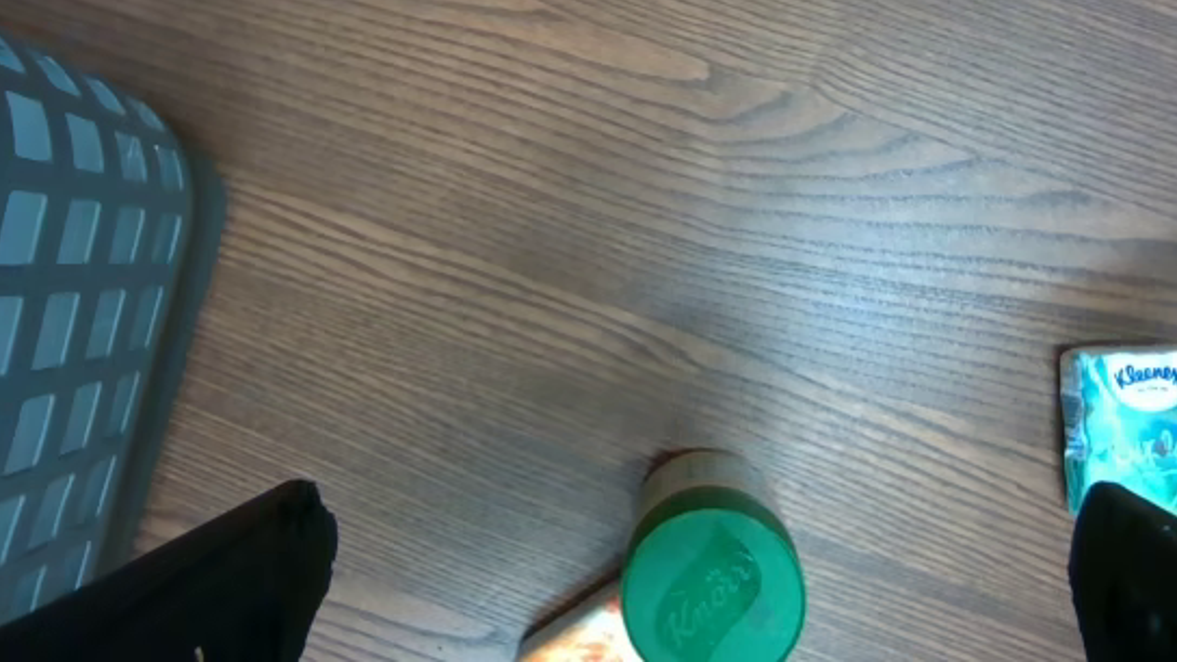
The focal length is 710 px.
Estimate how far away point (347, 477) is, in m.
0.33
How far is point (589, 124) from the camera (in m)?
0.33
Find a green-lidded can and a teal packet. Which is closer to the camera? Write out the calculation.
Green-lidded can: at (710, 574), depth: about 24.3 cm
Teal packet: at (1134, 390), depth: about 29.8 cm
Comparison: 24.3 < 29.8
Answer: green-lidded can
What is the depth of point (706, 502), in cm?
24.9
